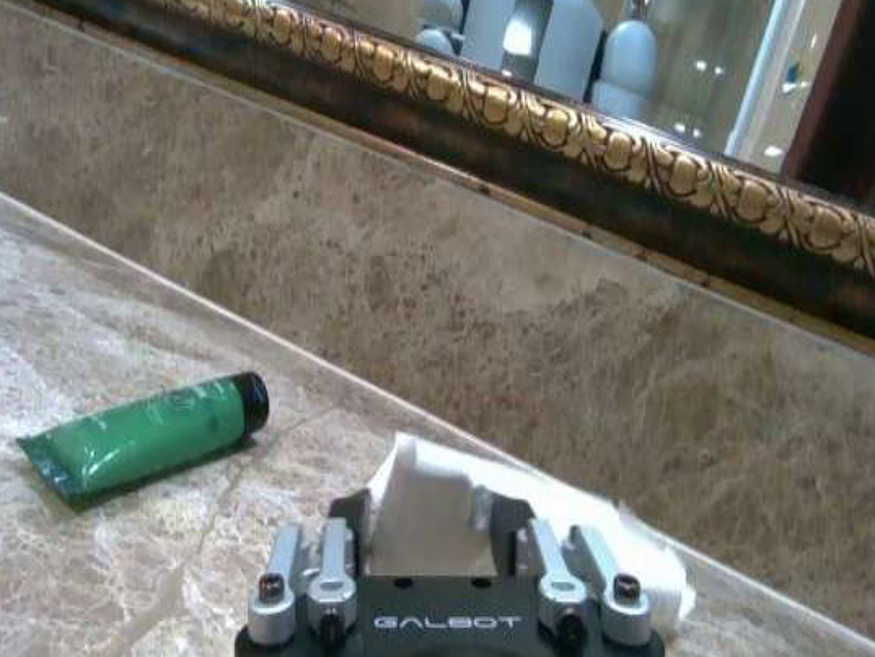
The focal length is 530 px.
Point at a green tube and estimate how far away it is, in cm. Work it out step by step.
Location: (139, 434)
Opposite edges: (40, 475), (268, 396)
Span in the image = √((268 − 40)² + (475 − 396)²) = 241 px
Physical span ≈ 10.3 cm
Distance = focal length × physical span ÷ span in the image = 530 × 10.3 ÷ 241 = 22.7 cm
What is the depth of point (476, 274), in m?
0.360
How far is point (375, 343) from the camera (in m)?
0.387
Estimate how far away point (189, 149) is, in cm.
41.4
